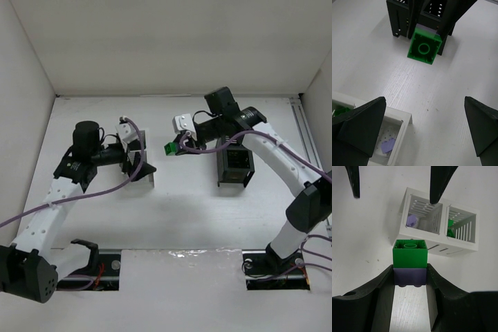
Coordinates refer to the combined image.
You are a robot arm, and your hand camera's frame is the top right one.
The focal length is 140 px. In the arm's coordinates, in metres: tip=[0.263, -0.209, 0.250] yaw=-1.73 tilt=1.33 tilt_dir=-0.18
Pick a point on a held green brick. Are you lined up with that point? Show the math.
Held green brick: at (424, 48)
Where the gripper would land if lowered straight down: (420, 128)
Gap right in the picture ~ -0.001 m
Gap up in the picture ~ 0.056 m
Picture right, in the arm's axes = (cos(yaw), sin(yaw)) = (cos(-1.73), sin(-1.73)) = (-0.159, -0.987)
Picture up, in the arm's axes = (-sin(yaw), cos(yaw)) = (0.987, -0.159)
Move = gap right * picture right + gap up * picture up = -0.001 * (-0.159, -0.987) + 0.056 * (0.987, -0.159) = (0.055, -0.008) m
New position = tip + move = (0.263, -0.209) + (0.055, -0.008) = (0.318, -0.217) m
Length of the move = sqrt(0.055**2 + (-0.008)**2) = 0.056 m
Lined up (within 0.02 m)? 0.056 >= 0.02, so no
